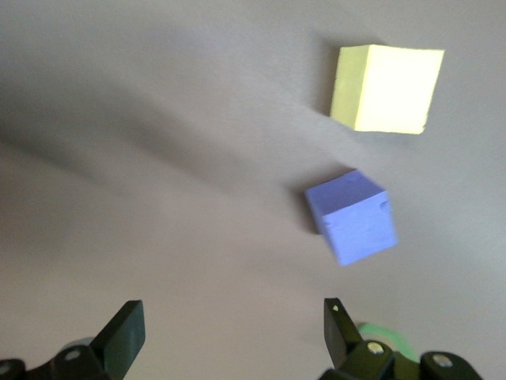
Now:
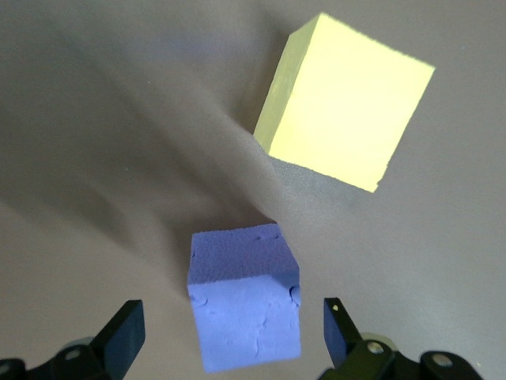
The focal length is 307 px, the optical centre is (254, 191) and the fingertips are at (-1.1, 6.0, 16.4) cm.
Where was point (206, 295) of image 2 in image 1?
[333, 220]
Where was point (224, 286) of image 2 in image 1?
[342, 212]
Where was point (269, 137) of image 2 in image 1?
[351, 119]
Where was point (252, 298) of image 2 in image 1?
[360, 216]
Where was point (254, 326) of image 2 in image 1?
[364, 232]
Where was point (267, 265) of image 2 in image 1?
[362, 194]
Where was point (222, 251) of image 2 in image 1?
[330, 194]
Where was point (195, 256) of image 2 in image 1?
[315, 201]
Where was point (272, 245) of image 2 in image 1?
[360, 183]
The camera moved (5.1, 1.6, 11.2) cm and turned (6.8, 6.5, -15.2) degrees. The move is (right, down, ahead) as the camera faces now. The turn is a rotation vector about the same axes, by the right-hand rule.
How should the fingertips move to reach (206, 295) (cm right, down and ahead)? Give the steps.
Match in image 1: (333, 220)
Lens distortion: small
Without the rotation = (333, 220) rotated by (-6.8, -6.5, 15.2) degrees = (283, 271)
Disparity in x = 283 - 206 = 77 px
Pixels from centre = 283 - 254 = 29 px
Depth = (focal length * move right - pixels from centre * move ahead) / disparity = (307 * 5.1 - 29 * 11.2) / 77 = (1565.7 - 324.8) / 77 = 1240.9 / 77 = 16.1 cm
Right of the camera = (x - centre x) * depth / focal length = (206 - 254) * 16.1 / 307 = -2.5 cm
Down from the camera = (y - centre y) * depth / focal length = (295 - 191) * 16.1 / 307 = 5.5 cm
From the fingertips = (right, down, depth) - fingertips = (-2.5, 5.5, 16.1) - (-1.1, 6.0, 16.4) = (-1.4, -0.5, -0.3) cm
Between the fingers? yes
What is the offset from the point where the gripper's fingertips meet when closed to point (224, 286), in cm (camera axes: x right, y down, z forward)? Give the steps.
Match in image 1: (342, 212)
Lens distortion: small
Without the rotation = (342, 212) rotated by (-6.8, -6.5, 15.2) degrees = (294, 266)
Disparity in x = 294 - 224 = 70 px
Pixels from centre = 294 - 254 = 40 px
Depth = (focal length * move right - pixels from centre * move ahead) / disparity = (307 * 5.1 - 40 * 11.2) / 70 = (1565.7 - 448) / 70 = 1117.7 / 70 = 16.0 cm
Right of the camera = (x - centre x) * depth / focal length = (224 - 254) * 16.0 / 307 = -1.6 cm
Down from the camera = (y - centre y) * depth / focal length = (286 - 191) * 16.0 / 307 = 5.0 cm
From the fingertips = (right, down, depth) - fingertips = (-1.6, 5.0, 16.0) - (-1.1, 6.0, 16.4) = (-0.5, -1.0, -0.4) cm
Between the fingers? maybe
